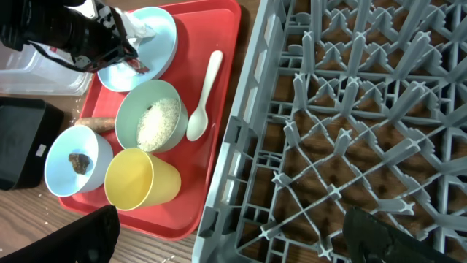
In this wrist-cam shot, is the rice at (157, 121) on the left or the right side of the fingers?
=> left
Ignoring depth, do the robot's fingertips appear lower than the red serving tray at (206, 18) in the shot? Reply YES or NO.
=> YES
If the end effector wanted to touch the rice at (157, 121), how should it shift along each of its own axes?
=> left by 0.123 m, down by 0.077 m, forward by 0.290 m
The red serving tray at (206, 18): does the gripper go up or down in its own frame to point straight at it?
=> up
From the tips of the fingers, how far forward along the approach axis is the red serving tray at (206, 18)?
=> ~0.408 m
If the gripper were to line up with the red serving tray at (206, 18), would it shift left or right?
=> left
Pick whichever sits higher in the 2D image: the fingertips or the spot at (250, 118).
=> the spot at (250, 118)
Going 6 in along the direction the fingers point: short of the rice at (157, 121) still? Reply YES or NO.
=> YES
